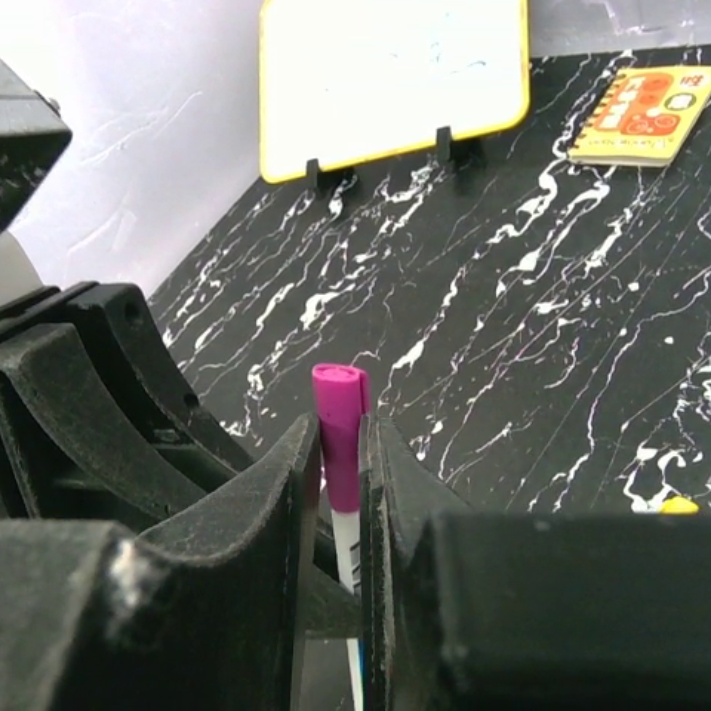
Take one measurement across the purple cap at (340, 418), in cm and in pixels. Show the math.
Real size ≈ 3.9 cm
Endpoints: (340, 366), (340, 511)
Size in the image = 511 - 366 = 145 px
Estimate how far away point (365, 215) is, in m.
0.559
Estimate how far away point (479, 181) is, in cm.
50.6
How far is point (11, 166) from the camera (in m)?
0.127
